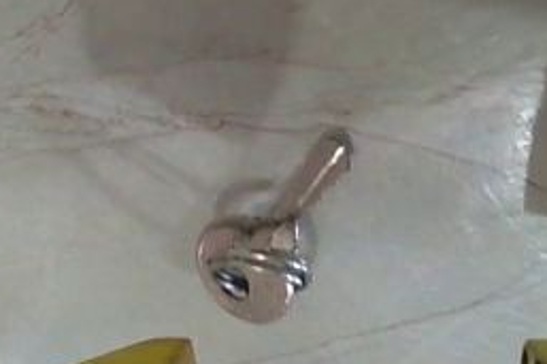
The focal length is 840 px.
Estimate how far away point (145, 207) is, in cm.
12.0
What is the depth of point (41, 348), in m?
0.141
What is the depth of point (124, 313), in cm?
13.2
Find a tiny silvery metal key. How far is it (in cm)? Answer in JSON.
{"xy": [279, 224], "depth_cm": 11.6}
